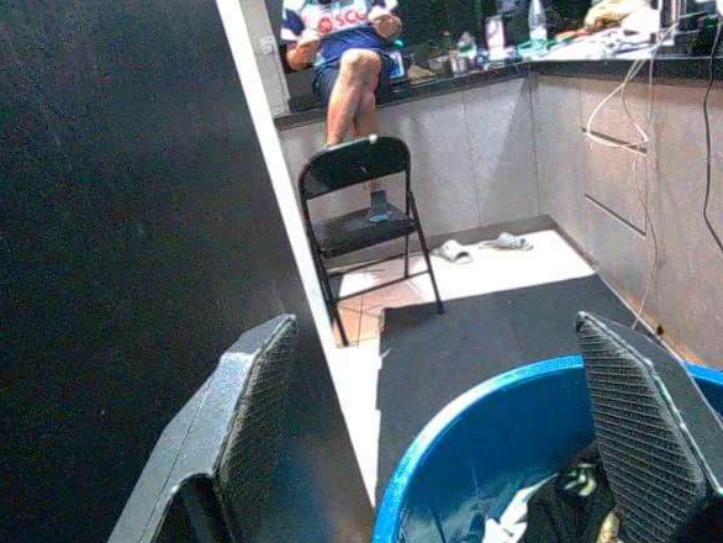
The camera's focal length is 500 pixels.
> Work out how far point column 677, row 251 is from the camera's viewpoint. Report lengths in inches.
45.2 in.
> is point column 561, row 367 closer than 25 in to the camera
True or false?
True.
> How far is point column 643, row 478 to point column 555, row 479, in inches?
13.5 in.
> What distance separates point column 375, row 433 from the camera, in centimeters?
124.0 cm.
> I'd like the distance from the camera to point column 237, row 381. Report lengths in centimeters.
8.5 cm.
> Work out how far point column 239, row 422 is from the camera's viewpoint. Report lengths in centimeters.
7.8 cm.
